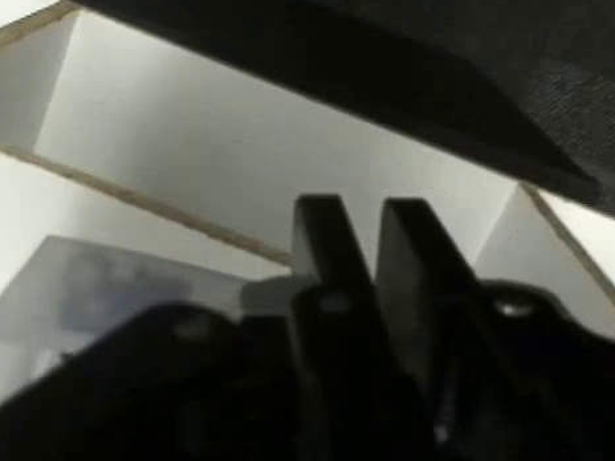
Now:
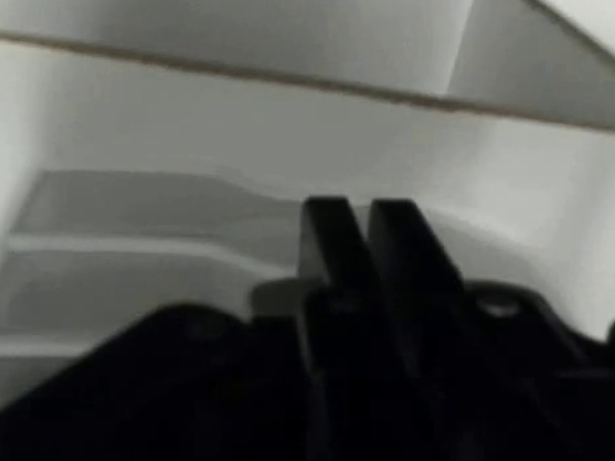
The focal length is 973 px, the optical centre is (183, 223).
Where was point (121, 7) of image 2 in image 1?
[165, 140]
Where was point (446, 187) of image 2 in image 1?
hidden
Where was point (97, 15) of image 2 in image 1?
[140, 142]
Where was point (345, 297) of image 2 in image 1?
on the gripper
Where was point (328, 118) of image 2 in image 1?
hidden
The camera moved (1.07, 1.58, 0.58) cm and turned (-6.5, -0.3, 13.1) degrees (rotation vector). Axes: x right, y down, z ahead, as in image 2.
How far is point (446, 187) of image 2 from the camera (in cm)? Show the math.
Same point in image 1: hidden, so can't triangulate
Depth by eye ≈ 31.9 cm
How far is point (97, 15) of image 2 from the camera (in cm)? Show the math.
Same point in image 1: (140, 142)
Lens distortion: small
Without the rotation = (140, 142) rotated by (6.5, 0.3, -13.1) degrees = (114, 42)
Parallax in y = 42 - 15 = 27 px
Pixels from centre = 42 - 223 = -181 px
Depth = (focal length · move down - pixels from centre · move ahead) / parallax = (973 · 1.58 - (-181) · 0.58) / 27 = (1537.34 - (-104.98)) / 27 = 1642.32 / 27 = 60.8 cm
